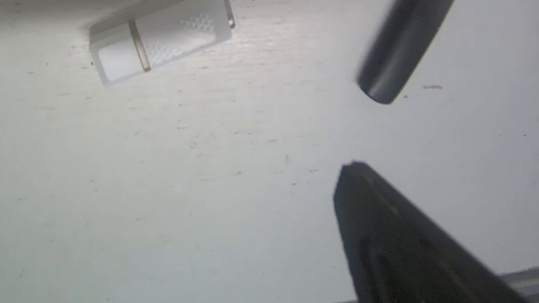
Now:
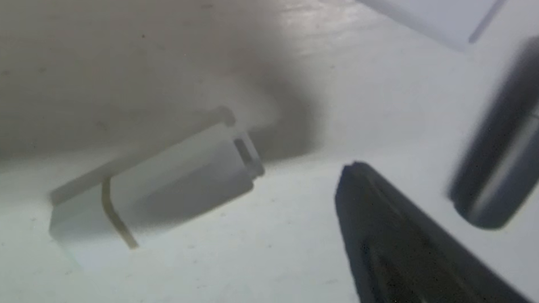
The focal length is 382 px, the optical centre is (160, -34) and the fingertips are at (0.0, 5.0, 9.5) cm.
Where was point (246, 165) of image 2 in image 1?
[229, 21]
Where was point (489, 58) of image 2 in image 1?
out of view
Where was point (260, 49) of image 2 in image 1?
out of view
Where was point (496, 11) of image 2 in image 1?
out of view
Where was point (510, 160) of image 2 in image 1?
[397, 49]
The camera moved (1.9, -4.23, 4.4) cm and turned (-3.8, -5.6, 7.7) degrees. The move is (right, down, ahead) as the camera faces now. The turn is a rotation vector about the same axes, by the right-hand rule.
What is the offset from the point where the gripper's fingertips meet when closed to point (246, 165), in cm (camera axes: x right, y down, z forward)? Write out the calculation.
Same point in image 1: (229, 21)
Lens distortion: small
Without the rotation = (229, 21) rotated by (3.8, 5.6, -7.7) degrees = (273, -16)
Shift in y = -16 - 165 = -181 px
Pixels from centre = -16 - (-34) = 18 px
Depth = (focal length × move down - pixels from centre × move ahead) / shift = (382 × (-4.23) - 18 × 4.4) / (-181) = (-1615.86 - 79.2) / (-181) = -1695.06 / (-181) = 9.4 cm
Right of the camera ≈ 2.1 cm
Down from the camera ≈ 4.6 cm
Offset = (right, down, depth) - fingertips = (2.1, 4.6, 9.4) - (0.0, 5.0, 9.5) = (2.1, -0.4, -0.1) cm
Between the fingers? maybe
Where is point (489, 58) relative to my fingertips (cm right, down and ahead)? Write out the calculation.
Same point in image 1: out of view, so can't triangulate
Estimated depth ≈ 10.1 cm
Right of the camera = (x - centre x) × depth / focal length = (489 - 160) × 10.1 / 382 = 8.7 cm
Down from the camera = (y - centre y) × depth / focal length = (58 - (-34)) × 10.1 / 382 = 2.4 cm
Offset = (right, down, depth) - fingertips = (8.7, 2.4, 10.1) - (0.0, 5.0, 9.5) = (8.7, -2.6, 0.6) cm
Between the fingers? no
